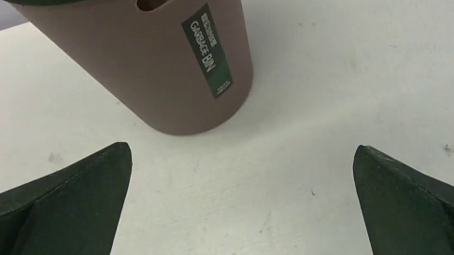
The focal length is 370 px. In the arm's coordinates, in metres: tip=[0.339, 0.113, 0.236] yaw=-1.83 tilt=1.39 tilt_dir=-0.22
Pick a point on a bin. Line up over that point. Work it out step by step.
Bin: at (139, 62)
Where the gripper would land: (293, 248)
Offset right in the picture: about -0.099 m
Offset up in the picture: about 0.116 m
Picture right, in the arm's axes = (cos(yaw), sin(yaw)) = (cos(-1.83), sin(-1.83)) = (-0.256, -0.967)
Picture up, in the arm's axes = (-sin(yaw), cos(yaw)) = (0.967, -0.256)
Move = offset right * picture right + offset up * picture up = -0.099 * (-0.256, -0.967) + 0.116 * (0.967, -0.256) = (0.138, 0.066) m
New position = tip + move = (0.339, 0.113) + (0.138, 0.066) = (0.477, 0.179) m
Length of the move = sqrt(0.138^2 + 0.066^2) = 0.153 m
Lined up before moving (within 0.02 m)? 0.153 >= 0.02, so no
